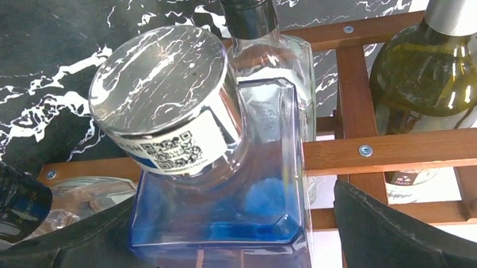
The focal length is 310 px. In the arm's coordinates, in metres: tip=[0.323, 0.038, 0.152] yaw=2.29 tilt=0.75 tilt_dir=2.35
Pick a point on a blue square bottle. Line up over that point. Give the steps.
Blue square bottle: at (220, 218)
Spot straight below the gripper: (119, 65)
Gap right in the image ≈ -0.035 m (measured parallel to the ground, though from here the point appears right of the landing spot)
Gap up in the image ≈ 0.042 m (measured parallel to the ground, though from here the point appears below the landing spot)
Image right, in the arm's axes = (cos(yaw), sin(yaw)) = (cos(2.29), sin(2.29)) = (-0.659, 0.752)
Image up, in the arm's axes = (-sin(yaw), cos(yaw)) = (-0.752, -0.659)
Move = gap right × image right + gap up × image up = -0.035 × (-0.659, 0.752) + 0.042 × (-0.752, -0.659) = (-0.009, -0.054) m
New position = tip + move = (0.323, 0.038) + (-0.009, -0.054) = (0.314, -0.016) m
Distance to move = √((-0.009)² + (-0.054)²) = 0.055 m
Already lined up (within 0.02 m)? 0.055 ≥ 0.02, so no
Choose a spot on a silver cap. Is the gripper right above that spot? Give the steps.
Silver cap: at (162, 97)
Spot straight below the gripper: (119, 65)
Gap right in the image ≈ -0.037 m (measured parallel to the ground, though from here the point appears right of the landing spot)
Gap up in the image ≈ 0.080 m (measured parallel to the ground, though from here the point appears below the landing spot)
Image right, in the arm's axes = (cos(yaw), sin(yaw)) = (cos(2.29), sin(2.29)) = (-0.659, 0.752)
Image up, in the arm's axes = (-sin(yaw), cos(yaw)) = (-0.752, -0.659)
Move = gap right × image right + gap up × image up = -0.037 × (-0.659, 0.752) + 0.080 × (-0.752, -0.659) = (-0.036, -0.081) m
New position = tip + move = (0.323, 0.038) + (-0.036, -0.081) = (0.287, -0.043) m
Distance to move = √((-0.036)² + (-0.081)²) = 0.089 m
Lined up (within 0.02 m)? 0.089 ≥ 0.02, so no
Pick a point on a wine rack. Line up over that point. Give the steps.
Wine rack: at (448, 147)
Spot straight below the gripper: (119, 65)
Gap right in the image ≈ 0.098 m
Gap up in the image ≈ -0.003 m
Image right, in the arm's axes = (cos(yaw), sin(yaw)) = (cos(2.29), sin(2.29)) = (-0.659, 0.752)
Image up, in the arm's axes = (-sin(yaw), cos(yaw)) = (-0.752, -0.659)
Move = gap right × image right + gap up × image up = 0.098 × (-0.659, 0.752) + (-0.003) × (-0.752, -0.659) = (-0.062, 0.076) m
New position = tip + move = (0.323, 0.038) + (-0.062, 0.076) = (0.261, 0.114) m
Distance to move = √((-0.062)² + 0.076²) = 0.098 m
Already lined up (within 0.02 m)? 0.098 ≥ 0.02, so no
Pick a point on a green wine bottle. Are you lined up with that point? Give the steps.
Green wine bottle: at (433, 79)
Spot straight below the gripper: (119, 65)
Gap right in the image ≈ 0.123 m
Gap up in the image ≈ 0.015 m (measured parallel to the ground, though from here the point appears below the landing spot)
Image right, in the arm's axes = (cos(yaw), sin(yaw)) = (cos(2.29), sin(2.29)) = (-0.659, 0.752)
Image up, in the arm's axes = (-sin(yaw), cos(yaw)) = (-0.752, -0.659)
Move = gap right × image right + gap up × image up = 0.123 × (-0.659, 0.752) + 0.015 × (-0.752, -0.659) = (-0.092, 0.083) m
New position = tip + move = (0.323, 0.038) + (-0.092, 0.083) = (0.231, 0.121) m
Distance to move = √((-0.092)² + 0.083²) = 0.124 m
Lined up (within 0.02 m)? 0.124 ≥ 0.02, so no
